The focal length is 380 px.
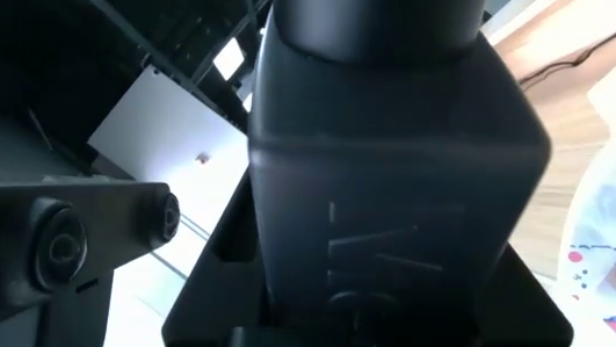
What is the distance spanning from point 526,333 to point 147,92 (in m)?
5.172

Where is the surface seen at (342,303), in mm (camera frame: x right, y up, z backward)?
(6, -23, -68)

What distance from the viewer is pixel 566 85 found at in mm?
741

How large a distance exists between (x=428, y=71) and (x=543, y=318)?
0.166 ft

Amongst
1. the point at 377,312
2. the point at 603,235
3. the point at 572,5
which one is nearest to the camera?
the point at 377,312

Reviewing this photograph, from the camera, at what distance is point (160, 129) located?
15.498 feet

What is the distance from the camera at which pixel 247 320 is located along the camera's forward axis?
0.225ft

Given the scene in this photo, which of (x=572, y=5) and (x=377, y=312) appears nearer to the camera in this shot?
(x=377, y=312)

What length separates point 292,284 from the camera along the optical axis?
65 mm

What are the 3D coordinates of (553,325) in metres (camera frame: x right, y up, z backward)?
(0.044, -0.027, -0.067)

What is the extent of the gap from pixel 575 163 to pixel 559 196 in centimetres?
6.2

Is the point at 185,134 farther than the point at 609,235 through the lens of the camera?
Yes

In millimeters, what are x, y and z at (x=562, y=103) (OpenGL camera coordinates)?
(490, 134, -712)

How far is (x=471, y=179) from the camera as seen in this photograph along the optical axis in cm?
4.8

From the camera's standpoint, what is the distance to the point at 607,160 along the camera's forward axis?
1.322 feet

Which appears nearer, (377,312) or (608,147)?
(377,312)

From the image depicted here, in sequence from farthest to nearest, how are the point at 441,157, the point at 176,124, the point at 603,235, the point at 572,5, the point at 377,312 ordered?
the point at 176,124 > the point at 572,5 > the point at 603,235 > the point at 377,312 > the point at 441,157

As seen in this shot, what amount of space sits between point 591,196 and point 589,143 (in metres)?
0.235

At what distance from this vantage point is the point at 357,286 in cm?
6.4

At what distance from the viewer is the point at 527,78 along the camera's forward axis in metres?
0.967

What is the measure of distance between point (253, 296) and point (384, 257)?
2.8 centimetres

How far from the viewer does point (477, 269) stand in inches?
2.40
